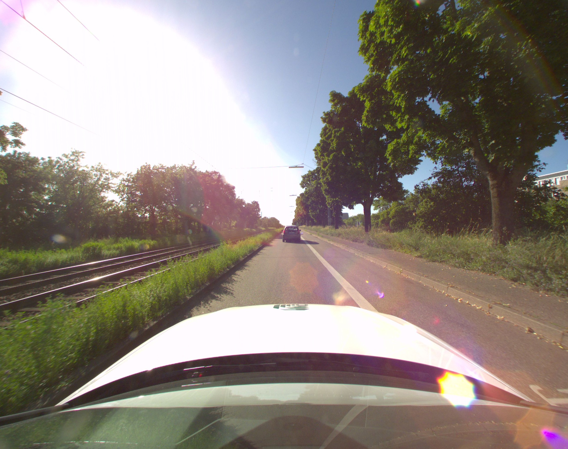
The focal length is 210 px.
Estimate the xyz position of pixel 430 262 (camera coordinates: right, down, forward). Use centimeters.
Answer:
(496, 135, 738)

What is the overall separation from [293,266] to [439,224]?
1296 cm

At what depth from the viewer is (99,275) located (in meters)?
7.14

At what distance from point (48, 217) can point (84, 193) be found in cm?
383

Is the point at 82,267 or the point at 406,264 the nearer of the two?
the point at 406,264

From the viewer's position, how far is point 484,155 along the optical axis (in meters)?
6.94

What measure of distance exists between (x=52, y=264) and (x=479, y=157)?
16.5m

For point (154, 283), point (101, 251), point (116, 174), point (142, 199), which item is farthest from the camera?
point (142, 199)

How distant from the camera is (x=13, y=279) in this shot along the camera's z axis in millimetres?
6803

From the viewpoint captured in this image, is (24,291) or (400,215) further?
(400,215)

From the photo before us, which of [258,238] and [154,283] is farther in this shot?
[258,238]

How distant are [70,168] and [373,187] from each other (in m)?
29.0

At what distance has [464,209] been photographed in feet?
49.3

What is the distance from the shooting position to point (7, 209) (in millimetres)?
18947

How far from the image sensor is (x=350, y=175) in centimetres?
1584

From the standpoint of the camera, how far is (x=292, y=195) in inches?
1845

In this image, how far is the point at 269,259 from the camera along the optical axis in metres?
9.59

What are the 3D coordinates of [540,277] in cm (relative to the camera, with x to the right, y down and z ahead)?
(524, 111, 441)

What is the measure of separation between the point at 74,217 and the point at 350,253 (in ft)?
96.4

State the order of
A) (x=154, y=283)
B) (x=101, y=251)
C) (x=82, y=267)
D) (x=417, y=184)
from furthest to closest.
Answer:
(x=417, y=184), (x=101, y=251), (x=82, y=267), (x=154, y=283)

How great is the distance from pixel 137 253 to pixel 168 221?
41.3m

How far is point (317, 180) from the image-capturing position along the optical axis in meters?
40.2

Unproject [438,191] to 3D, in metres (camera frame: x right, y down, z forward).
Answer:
(10.58, -2.22, 14.91)
